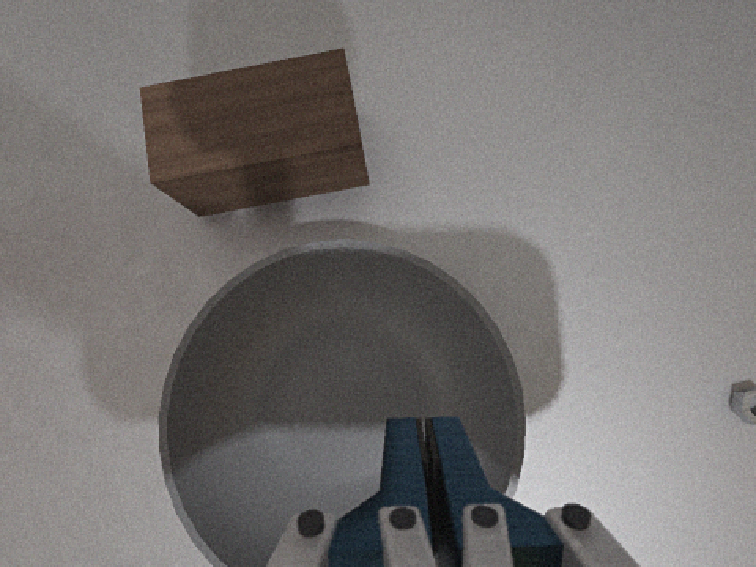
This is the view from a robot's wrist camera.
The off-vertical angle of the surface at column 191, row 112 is 90°.
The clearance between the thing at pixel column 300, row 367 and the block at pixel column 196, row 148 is 3 centimeters.
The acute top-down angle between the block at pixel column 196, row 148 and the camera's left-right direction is 10°.
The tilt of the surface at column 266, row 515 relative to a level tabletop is 43°.
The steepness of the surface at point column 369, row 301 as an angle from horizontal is 39°.
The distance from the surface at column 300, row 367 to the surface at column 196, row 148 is 9 centimeters.
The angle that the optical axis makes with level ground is 81°.
